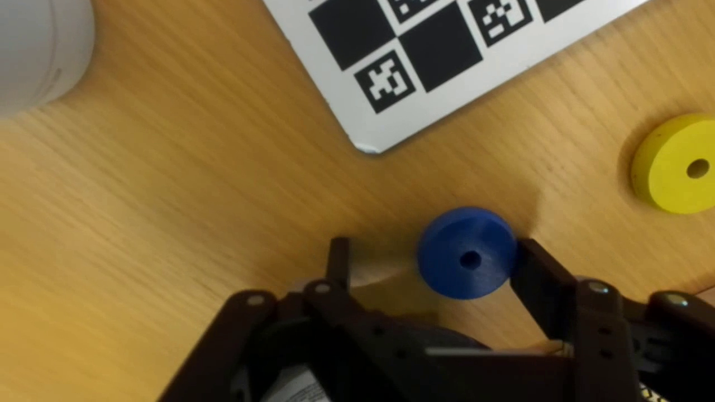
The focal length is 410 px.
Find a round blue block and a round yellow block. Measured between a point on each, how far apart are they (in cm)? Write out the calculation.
Round blue block: pixel (468, 254), depth ≈ 16.2 cm
Round yellow block: pixel (678, 167), depth ≈ 14.4 cm
Gap in the image plane ≈ 7.6 cm
Depth gap = 16.2 − 14.4 = 1.8 cm
Distance = √(gap in the image plane² + depth gap²) = √(7.6² + 1.8²) = 7.8 cm
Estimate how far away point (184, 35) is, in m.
0.134
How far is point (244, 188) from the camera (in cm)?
15.5
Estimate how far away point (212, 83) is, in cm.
14.0
